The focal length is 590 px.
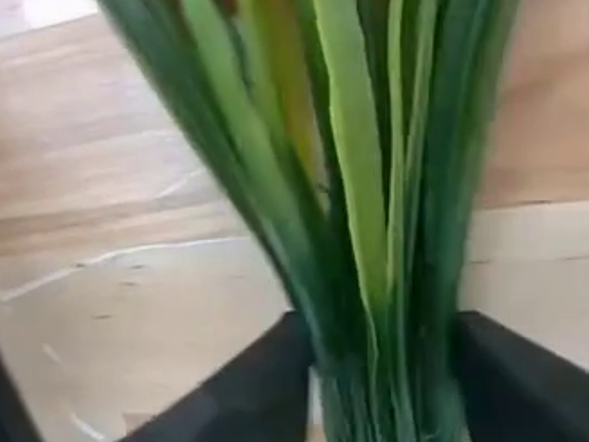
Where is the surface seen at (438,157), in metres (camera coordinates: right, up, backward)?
(0.022, 0.009, -0.086)

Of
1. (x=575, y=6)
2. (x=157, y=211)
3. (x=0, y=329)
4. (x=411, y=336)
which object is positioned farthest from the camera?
(x=0, y=329)

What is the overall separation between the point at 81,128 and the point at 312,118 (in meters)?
0.052

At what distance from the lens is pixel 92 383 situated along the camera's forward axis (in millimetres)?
148

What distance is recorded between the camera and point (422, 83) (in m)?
0.082

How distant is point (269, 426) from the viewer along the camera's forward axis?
6.8 cm

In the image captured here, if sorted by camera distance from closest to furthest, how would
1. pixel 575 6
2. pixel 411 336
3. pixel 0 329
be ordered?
1. pixel 575 6
2. pixel 411 336
3. pixel 0 329

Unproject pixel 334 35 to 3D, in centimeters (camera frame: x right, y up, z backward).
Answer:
(0.6, 2.5, -8.0)

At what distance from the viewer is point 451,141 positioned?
0.278 ft

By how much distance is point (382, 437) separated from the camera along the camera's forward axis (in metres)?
0.100

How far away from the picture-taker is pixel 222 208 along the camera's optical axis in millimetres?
110

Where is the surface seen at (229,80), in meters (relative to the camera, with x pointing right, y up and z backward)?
(-0.010, 0.021, -0.089)

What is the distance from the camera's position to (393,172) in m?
0.086

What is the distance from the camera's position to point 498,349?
8.6 centimetres

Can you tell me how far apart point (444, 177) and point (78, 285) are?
0.089 m

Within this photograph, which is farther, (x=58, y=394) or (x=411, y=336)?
(x=58, y=394)

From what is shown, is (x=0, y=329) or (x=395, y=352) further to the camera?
(x=0, y=329)

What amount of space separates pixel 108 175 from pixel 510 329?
0.081 meters

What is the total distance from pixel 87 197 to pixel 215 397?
0.067 meters

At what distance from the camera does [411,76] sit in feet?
0.270

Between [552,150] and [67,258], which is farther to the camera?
[67,258]

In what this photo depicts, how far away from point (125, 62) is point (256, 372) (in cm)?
5.9

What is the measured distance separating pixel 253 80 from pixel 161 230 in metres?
0.044
